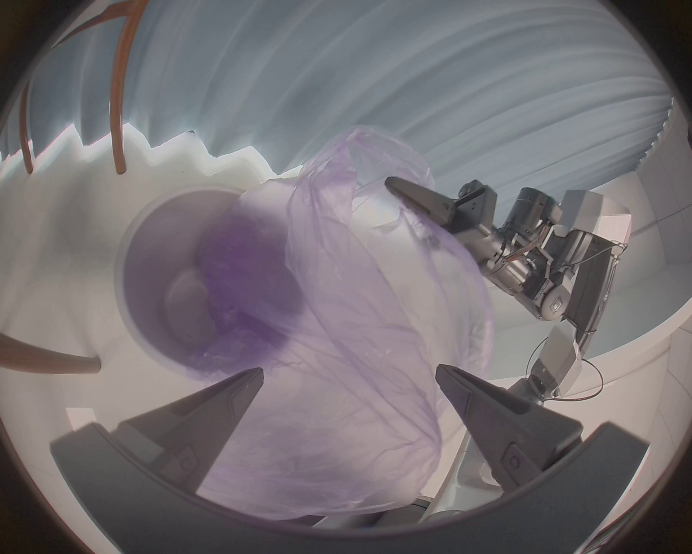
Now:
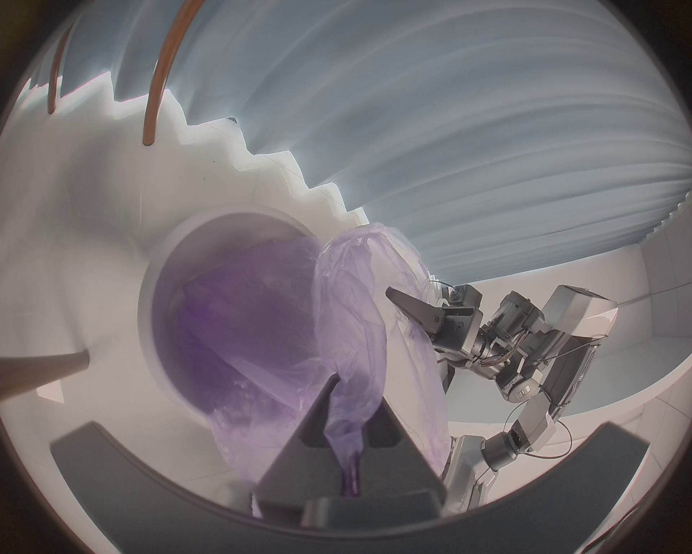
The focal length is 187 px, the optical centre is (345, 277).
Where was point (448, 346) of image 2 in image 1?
moved
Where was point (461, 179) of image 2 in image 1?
[427, 129]
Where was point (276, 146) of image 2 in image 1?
[236, 144]
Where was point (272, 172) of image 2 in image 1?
[239, 169]
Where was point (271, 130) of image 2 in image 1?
[225, 130]
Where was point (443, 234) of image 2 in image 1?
hidden
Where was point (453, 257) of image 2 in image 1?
hidden
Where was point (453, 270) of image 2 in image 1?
hidden
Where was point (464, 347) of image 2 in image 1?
moved
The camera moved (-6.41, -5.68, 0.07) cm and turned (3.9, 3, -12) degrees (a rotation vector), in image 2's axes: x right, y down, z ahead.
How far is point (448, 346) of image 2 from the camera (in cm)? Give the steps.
Same point in image 1: it moved, so can't triangulate
Depth ≈ 18.0 cm
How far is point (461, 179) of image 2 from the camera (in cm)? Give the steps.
Same point in image 1: (427, 129)
Lens distortion: too large to triangulate
Depth ≈ 55.9 cm
